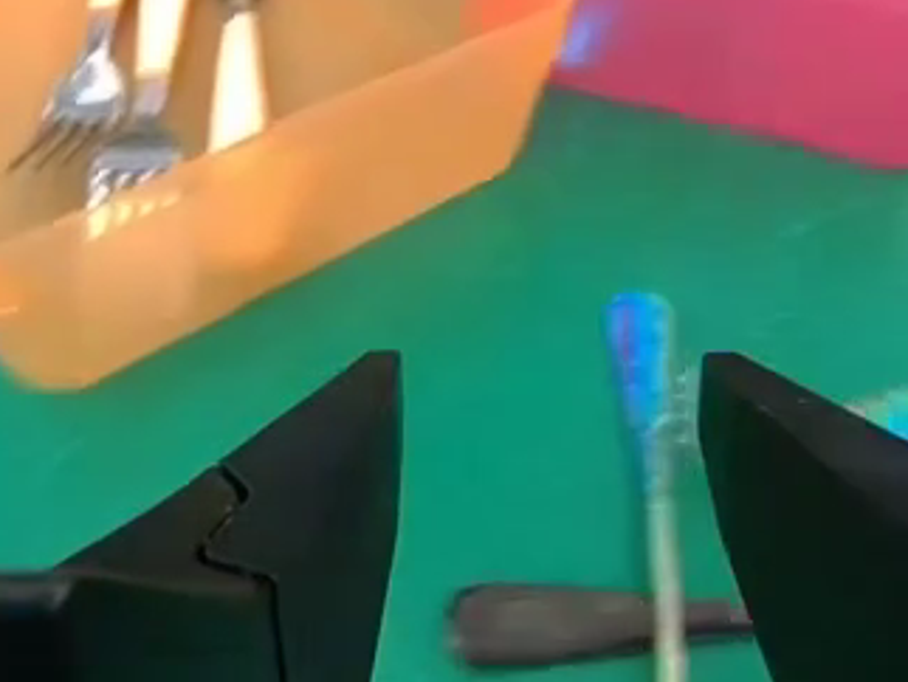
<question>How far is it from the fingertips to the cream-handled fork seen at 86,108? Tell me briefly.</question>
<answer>Something like 9.5 inches.</answer>
